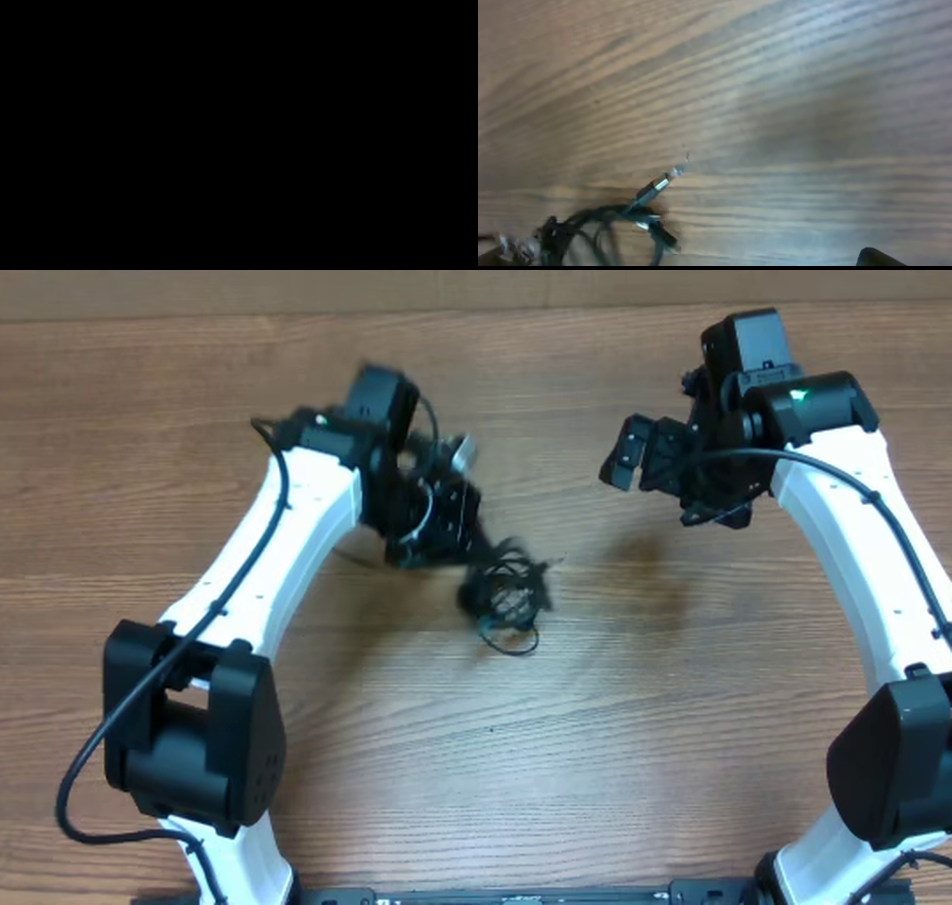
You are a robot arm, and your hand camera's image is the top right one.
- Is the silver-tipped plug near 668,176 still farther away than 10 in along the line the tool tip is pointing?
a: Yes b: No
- b: No
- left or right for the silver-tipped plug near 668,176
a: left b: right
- a: left
